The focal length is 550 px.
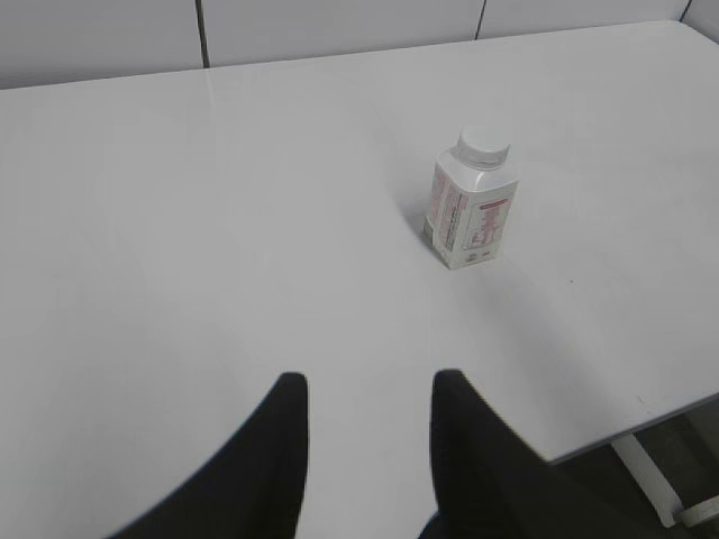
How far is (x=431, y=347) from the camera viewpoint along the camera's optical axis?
39.8 centimetres

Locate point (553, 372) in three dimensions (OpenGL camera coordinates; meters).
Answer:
(0.134, -0.083, -0.390)

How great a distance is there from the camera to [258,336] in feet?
1.29

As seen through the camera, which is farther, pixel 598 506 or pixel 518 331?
pixel 518 331

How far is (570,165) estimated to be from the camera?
1.843ft

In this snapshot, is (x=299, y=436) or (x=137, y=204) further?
(x=137, y=204)

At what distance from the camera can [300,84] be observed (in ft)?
2.08

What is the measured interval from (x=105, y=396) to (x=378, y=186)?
288 millimetres

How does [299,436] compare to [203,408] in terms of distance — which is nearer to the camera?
[299,436]

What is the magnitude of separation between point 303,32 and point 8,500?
1.808ft

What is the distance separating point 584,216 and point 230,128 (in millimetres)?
357

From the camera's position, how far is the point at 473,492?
0.276 ft

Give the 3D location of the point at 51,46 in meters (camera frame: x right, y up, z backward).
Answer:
(-0.332, 0.221, -0.592)

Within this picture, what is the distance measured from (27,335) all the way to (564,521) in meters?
0.41

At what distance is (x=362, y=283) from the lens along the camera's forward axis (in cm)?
43.6

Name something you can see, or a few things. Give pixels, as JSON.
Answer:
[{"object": "leg", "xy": [653, 477]}]

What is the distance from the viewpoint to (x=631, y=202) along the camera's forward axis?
1.728 feet

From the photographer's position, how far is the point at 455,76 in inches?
26.45
